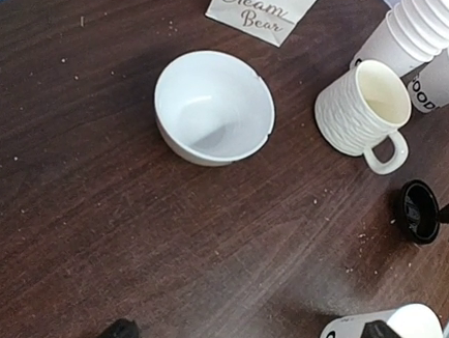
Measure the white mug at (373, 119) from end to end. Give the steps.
True size ≈ 12.2 cm
Edges: (335, 81), (407, 153)
Size in the image = √((407 − 335)² + (153 − 81)²) = 102 px
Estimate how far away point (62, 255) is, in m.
0.279
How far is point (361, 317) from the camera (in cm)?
30.0
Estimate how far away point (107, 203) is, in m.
0.312
